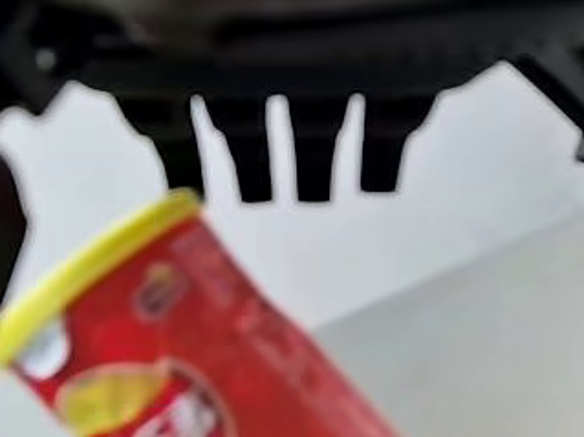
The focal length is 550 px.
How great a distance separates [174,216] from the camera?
0.410 ft

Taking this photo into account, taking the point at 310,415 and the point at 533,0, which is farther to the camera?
the point at 310,415

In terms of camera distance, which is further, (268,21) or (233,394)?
(233,394)

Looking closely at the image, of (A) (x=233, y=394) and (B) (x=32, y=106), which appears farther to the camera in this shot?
(A) (x=233, y=394)

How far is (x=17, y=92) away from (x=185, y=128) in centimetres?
4.9

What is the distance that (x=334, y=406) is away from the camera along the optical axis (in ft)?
0.408

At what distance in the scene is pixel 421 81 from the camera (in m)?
0.077

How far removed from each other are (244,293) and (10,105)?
0.243ft

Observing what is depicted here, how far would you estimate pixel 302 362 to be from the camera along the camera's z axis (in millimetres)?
128

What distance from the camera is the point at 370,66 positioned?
0.072 m

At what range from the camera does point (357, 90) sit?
0.081 m

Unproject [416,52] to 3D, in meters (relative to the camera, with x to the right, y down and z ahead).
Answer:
(0.015, -0.021, 0.068)

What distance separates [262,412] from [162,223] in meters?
0.047

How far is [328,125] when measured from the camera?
0.365 feet

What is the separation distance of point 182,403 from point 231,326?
1.9 cm

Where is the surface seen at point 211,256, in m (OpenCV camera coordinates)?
(-0.019, 0.009, 0.129)

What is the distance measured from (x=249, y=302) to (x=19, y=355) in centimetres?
5.0

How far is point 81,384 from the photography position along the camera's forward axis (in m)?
0.120

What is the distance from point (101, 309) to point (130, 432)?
0.089ft

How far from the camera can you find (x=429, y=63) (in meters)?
0.071

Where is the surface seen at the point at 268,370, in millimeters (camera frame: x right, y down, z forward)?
(-5, 34, 122)
